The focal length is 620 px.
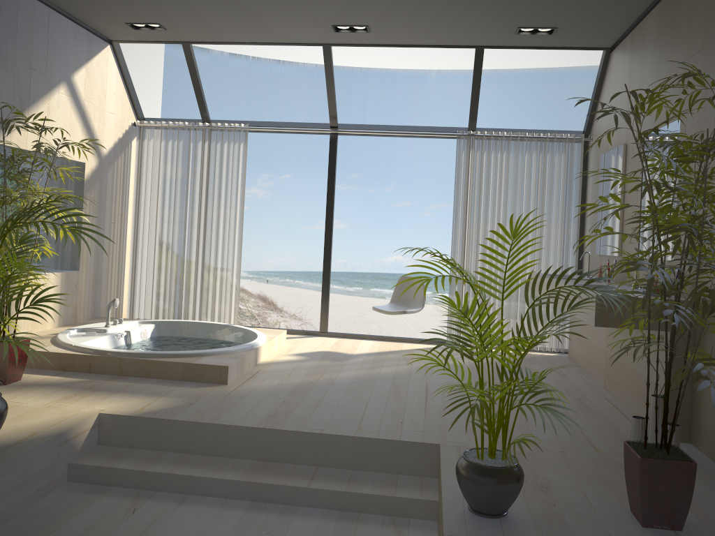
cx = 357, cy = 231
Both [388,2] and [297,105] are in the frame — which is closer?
[388,2]

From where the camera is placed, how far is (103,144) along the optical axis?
19.1 feet

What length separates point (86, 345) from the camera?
4.36 meters

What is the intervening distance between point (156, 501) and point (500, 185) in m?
4.17

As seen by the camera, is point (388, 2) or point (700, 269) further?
point (388, 2)

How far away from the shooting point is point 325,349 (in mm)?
5544

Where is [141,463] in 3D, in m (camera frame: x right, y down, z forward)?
(-1.09, 1.17, 3.11)

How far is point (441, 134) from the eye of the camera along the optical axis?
5.99 m

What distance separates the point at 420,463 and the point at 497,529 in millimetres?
926

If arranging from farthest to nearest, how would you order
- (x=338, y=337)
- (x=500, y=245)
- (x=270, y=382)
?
(x=338, y=337), (x=270, y=382), (x=500, y=245)

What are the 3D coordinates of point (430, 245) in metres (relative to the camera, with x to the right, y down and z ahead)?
(1.93, 0.38, 16.32)

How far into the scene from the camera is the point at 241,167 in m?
6.27

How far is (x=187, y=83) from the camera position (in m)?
15.3

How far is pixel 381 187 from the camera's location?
1648cm

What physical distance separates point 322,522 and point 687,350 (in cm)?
170

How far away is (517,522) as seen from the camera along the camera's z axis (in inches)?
90.4

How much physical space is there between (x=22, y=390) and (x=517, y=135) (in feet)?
15.0

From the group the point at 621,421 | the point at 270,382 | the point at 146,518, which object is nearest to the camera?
the point at 146,518

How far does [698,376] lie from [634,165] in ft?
9.07

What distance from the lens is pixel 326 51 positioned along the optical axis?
5661 millimetres

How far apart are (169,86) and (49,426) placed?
13.1 metres

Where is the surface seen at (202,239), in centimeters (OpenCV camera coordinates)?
(-159, 9, 632)

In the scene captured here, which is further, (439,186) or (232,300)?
(439,186)
